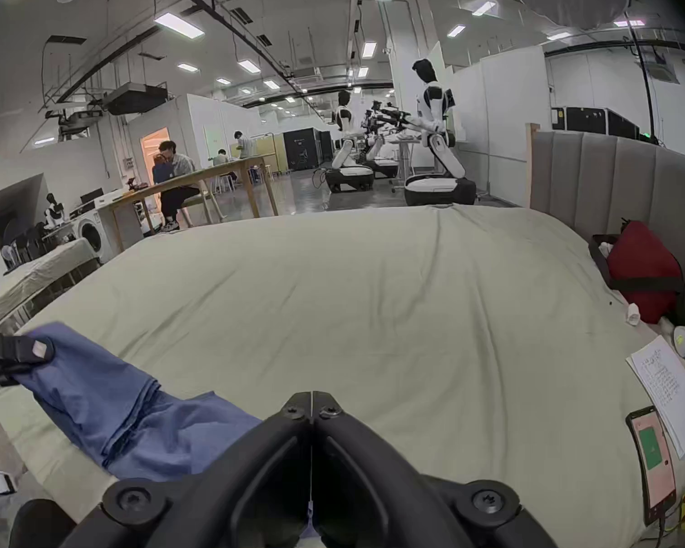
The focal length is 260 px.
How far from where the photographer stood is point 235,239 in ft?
2.828

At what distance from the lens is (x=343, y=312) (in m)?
0.434

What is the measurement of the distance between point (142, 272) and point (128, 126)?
8.303 m

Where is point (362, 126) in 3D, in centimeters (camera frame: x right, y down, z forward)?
(33.7, -214.3, 338.2)

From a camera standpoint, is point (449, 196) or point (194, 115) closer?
point (449, 196)

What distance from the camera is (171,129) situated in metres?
5.280

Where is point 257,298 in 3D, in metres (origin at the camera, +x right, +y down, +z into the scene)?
(-0.169, 0.048, 0.492)

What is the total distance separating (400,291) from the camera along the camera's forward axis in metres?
0.476

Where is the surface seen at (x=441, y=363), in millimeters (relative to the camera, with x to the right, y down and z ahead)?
(133, 115, 312)

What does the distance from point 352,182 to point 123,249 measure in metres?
3.080

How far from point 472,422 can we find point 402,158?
4.238m

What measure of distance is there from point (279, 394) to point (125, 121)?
8994 mm

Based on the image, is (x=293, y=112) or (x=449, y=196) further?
(x=293, y=112)

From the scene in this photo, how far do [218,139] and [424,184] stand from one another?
678.7cm

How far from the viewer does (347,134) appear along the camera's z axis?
3337mm

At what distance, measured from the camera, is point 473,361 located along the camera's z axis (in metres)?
0.308

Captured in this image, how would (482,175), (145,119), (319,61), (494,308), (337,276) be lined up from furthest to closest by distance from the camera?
(319,61) → (145,119) → (482,175) → (337,276) → (494,308)

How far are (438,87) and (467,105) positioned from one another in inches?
54.00

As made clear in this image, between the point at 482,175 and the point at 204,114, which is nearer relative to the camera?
the point at 482,175

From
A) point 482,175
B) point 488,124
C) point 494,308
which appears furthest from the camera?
point 482,175

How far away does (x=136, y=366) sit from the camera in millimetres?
320

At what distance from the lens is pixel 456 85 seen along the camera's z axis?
2791 millimetres

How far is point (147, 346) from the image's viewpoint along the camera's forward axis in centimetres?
36.5
